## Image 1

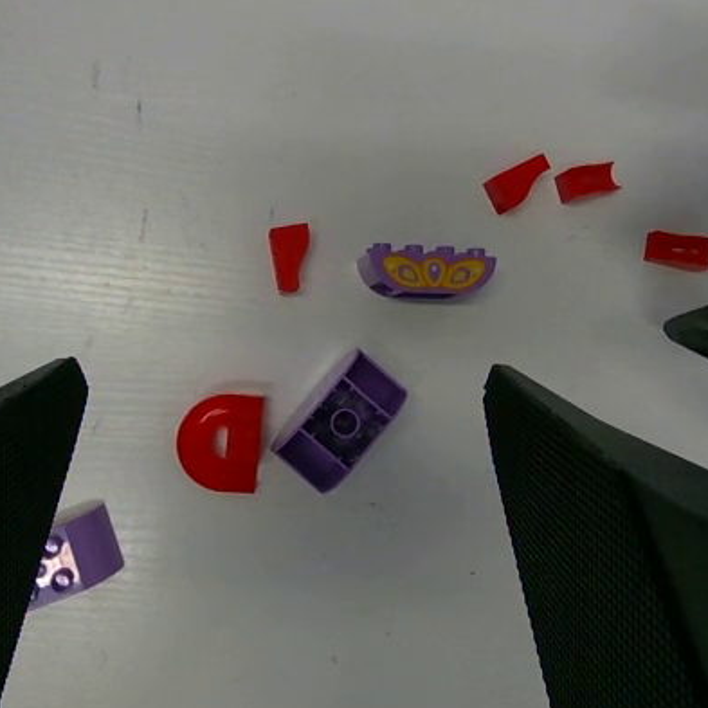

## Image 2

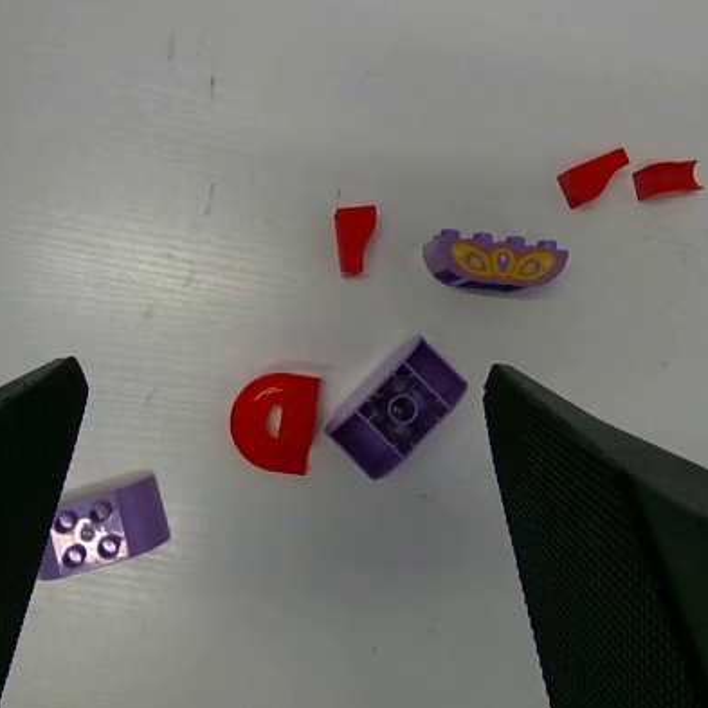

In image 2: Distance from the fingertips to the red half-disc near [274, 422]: 19.2 centimetres.
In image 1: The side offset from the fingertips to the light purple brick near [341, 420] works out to 2.0 centimetres right.
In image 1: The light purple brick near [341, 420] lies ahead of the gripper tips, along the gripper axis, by 7.6 centimetres.
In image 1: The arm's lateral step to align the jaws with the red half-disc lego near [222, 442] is 3.7 centimetres left.
